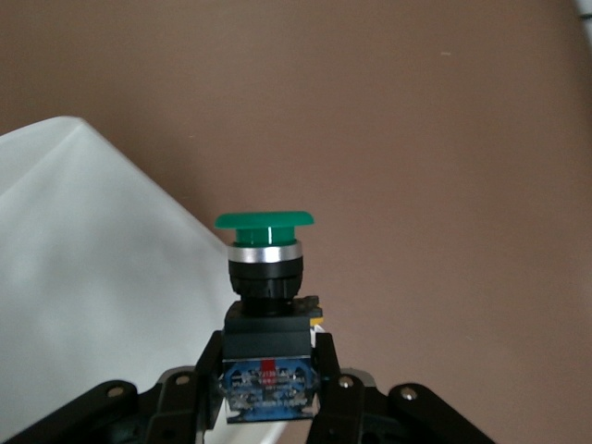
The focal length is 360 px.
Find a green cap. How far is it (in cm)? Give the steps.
Pixel: (270, 228)
Edge pixels: (263, 212), (264, 246)
Apparent span = sqrt((264 - 263)^2 + (246 - 212)^2) = 34 px
Actual span ≈ 1.3 cm
Distance = focal length * actual span / apparent span = 360 * 1.3 / 34 = 13.8 cm
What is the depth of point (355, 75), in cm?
38.6
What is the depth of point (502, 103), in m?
0.409
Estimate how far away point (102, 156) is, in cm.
27.1
